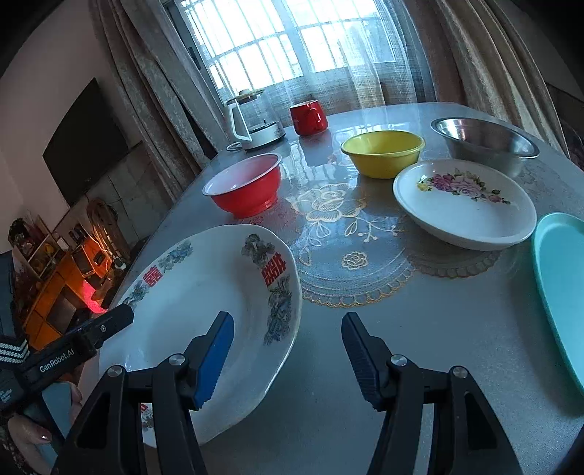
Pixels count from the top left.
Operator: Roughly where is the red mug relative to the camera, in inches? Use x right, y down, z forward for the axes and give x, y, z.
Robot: (2.1, -13.7, 18.6)
